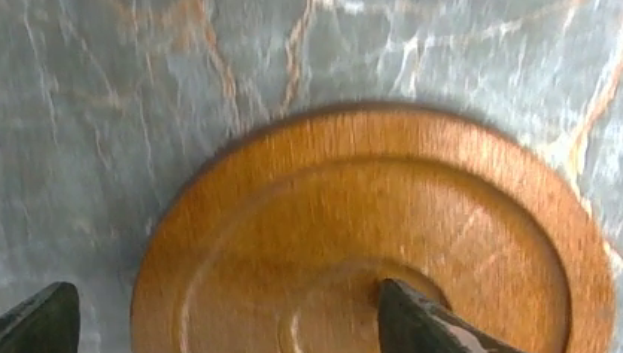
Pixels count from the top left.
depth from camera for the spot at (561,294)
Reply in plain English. Looks like 15.2 centimeters.
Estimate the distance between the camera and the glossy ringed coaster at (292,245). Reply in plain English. Roughly 14.5 centimeters.
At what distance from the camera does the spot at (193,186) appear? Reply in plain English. Approximately 14.2 centimeters.
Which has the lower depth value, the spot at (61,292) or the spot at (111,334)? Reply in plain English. The nearer one is the spot at (61,292).
